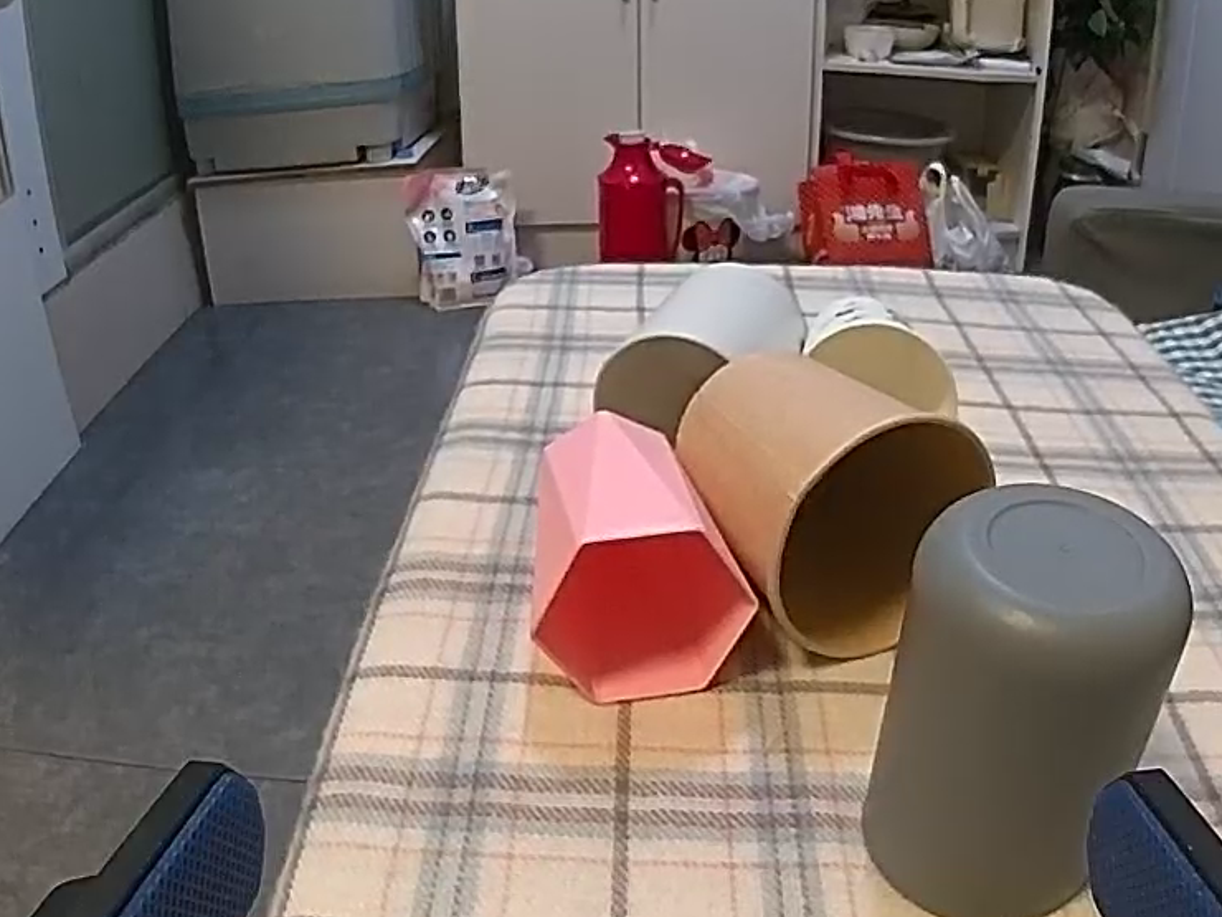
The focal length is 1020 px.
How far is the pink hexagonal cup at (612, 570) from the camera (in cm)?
30.7
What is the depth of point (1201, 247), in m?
1.071
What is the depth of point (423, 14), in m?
1.854
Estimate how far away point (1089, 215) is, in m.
1.067
